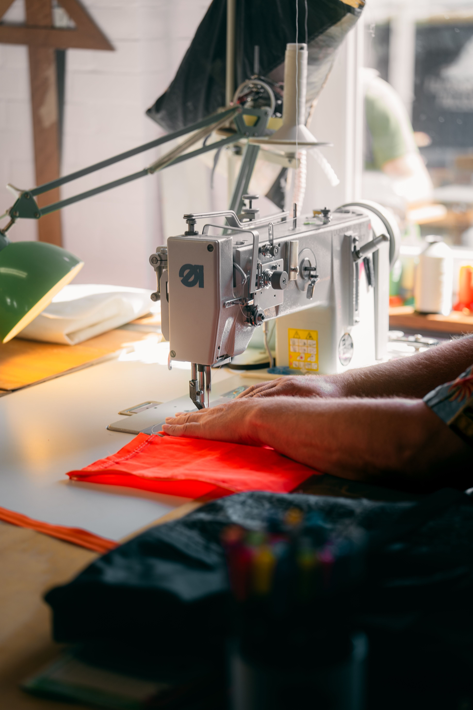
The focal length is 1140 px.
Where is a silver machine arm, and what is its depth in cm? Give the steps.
Location: (271, 281)
Edges: (162, 309), (394, 251)
Size in the image = √((394 − 162)² + (309 − 251)²) = 239 px
True size ≈ 39.2 cm
Distance = focal length × true size / size in the image = 1140 × 39.2 / 239 = 187.0 cm
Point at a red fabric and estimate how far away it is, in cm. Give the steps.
Location: (195, 468)
Edges: (69, 472), (316, 472)
Size in the image = 316 − 69 = 247 px
True size ≈ 36.3 cm
Distance = focal length × true size / size in the image = 1140 × 36.3 / 247 = 167.5 cm
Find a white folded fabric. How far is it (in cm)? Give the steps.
Location: (87, 313)
Edges: (19, 334), (149, 295)
Size in the image = √((149 − 19)² + (334 − 295)²) = 136 px
True size ≈ 30.4 cm
Distance = focal length × true size / size in the image = 1140 × 30.4 / 136 = 254.8 cm
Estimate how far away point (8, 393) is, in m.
2.114
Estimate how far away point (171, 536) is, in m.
1.379
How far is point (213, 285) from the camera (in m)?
1.762
